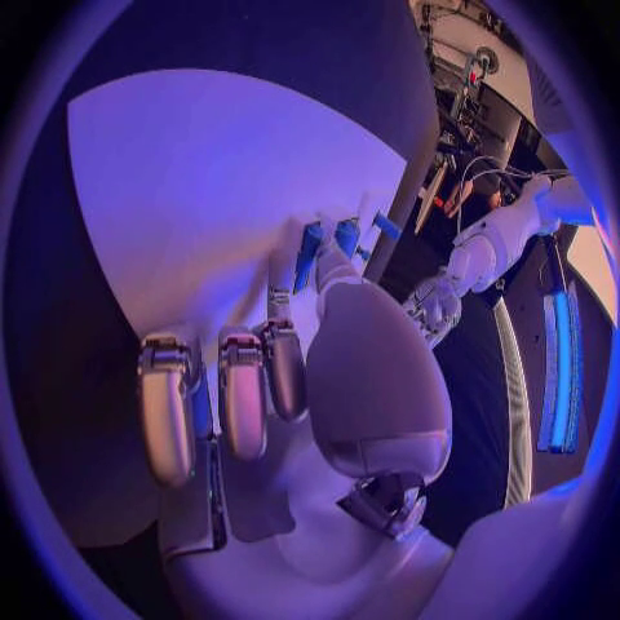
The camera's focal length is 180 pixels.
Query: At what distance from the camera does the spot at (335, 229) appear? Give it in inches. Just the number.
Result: 5.5
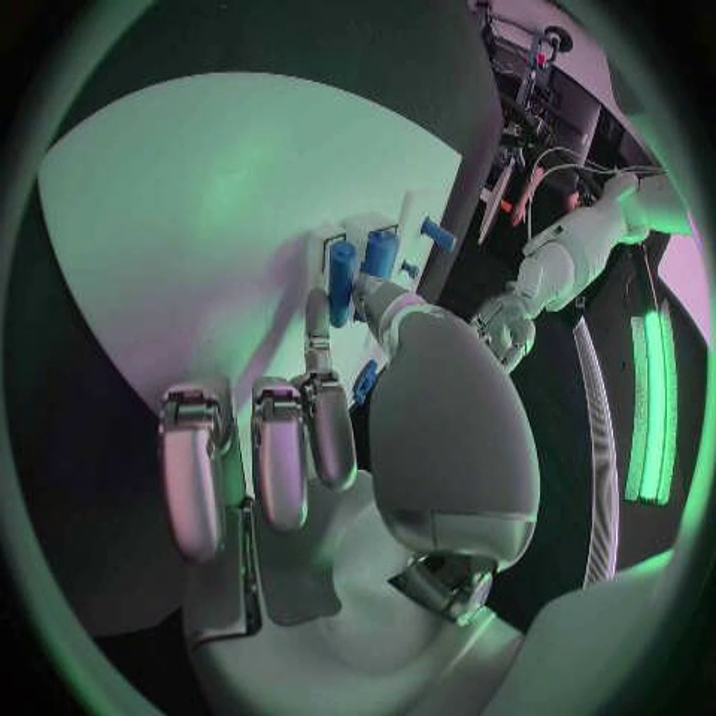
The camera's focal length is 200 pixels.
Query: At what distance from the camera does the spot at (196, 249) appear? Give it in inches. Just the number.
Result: 2.6
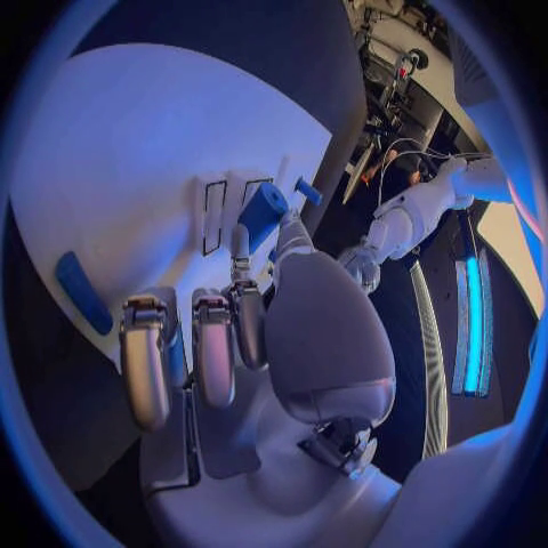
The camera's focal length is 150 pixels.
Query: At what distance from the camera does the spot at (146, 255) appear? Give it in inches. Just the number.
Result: 3.5
